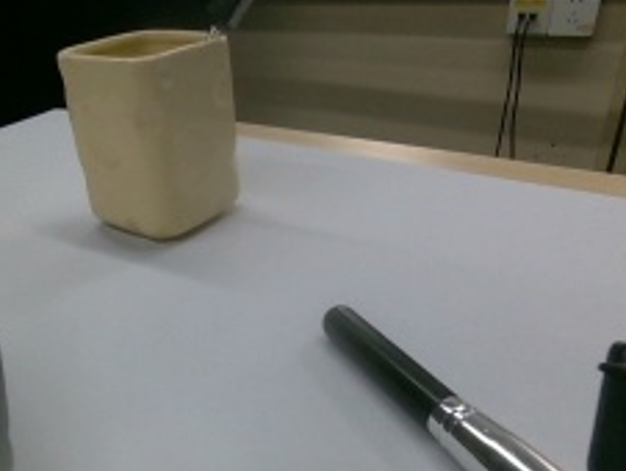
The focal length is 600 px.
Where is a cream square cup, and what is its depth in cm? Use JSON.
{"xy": [148, 78], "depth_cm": 31.6}
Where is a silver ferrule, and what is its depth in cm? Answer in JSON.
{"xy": [511, 469], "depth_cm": 18.5}
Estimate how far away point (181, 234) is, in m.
0.375
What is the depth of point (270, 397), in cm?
24.6
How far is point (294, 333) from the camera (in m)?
0.282
